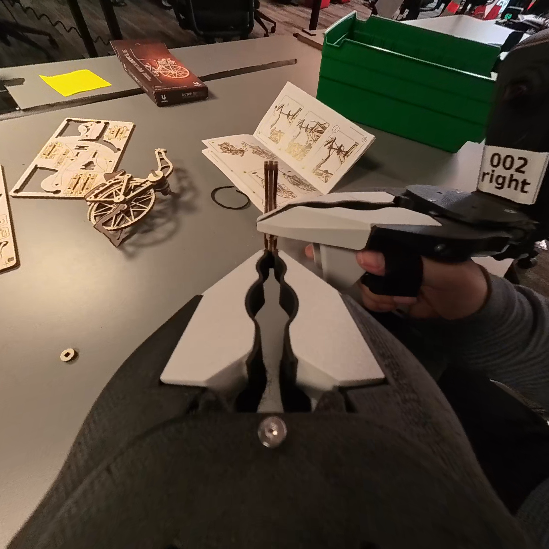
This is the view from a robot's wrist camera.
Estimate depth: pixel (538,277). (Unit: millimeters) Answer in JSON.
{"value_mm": 1247}
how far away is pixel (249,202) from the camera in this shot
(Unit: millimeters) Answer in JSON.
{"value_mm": 284}
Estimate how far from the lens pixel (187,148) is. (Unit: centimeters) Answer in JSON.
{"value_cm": 32.9}
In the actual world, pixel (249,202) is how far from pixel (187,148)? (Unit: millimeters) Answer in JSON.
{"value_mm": 137}
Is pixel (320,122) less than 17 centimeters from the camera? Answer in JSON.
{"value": false}
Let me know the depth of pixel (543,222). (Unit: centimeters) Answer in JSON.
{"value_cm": 14.4}
